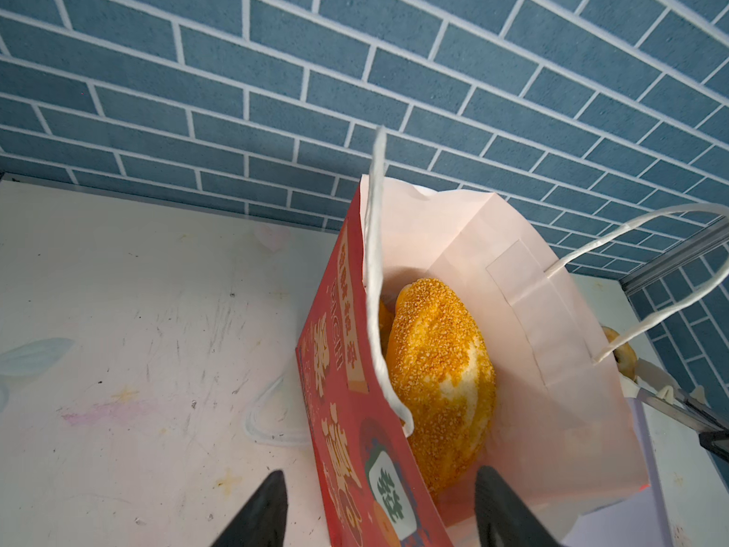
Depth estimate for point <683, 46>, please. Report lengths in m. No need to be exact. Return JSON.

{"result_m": 0.36}

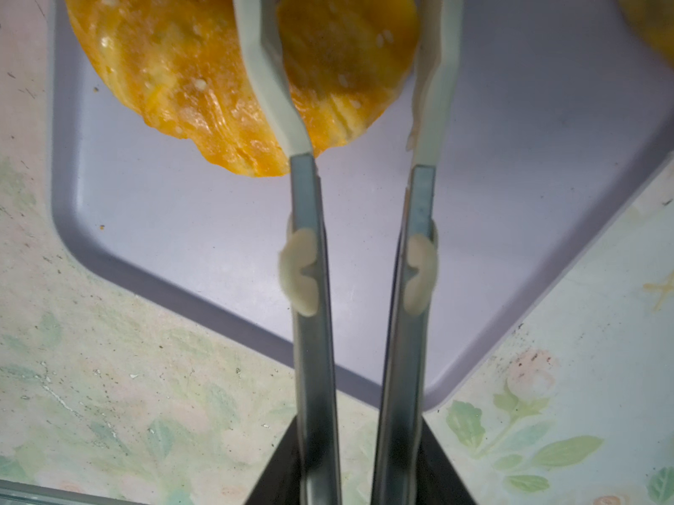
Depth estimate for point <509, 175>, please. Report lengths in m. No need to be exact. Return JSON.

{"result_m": 0.14}

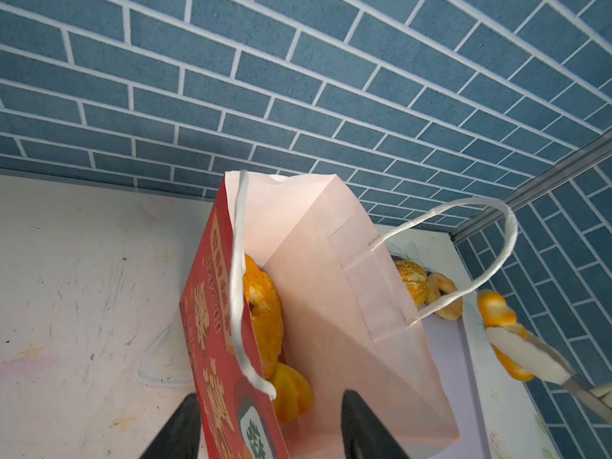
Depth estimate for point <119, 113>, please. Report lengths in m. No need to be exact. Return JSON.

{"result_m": 0.35}

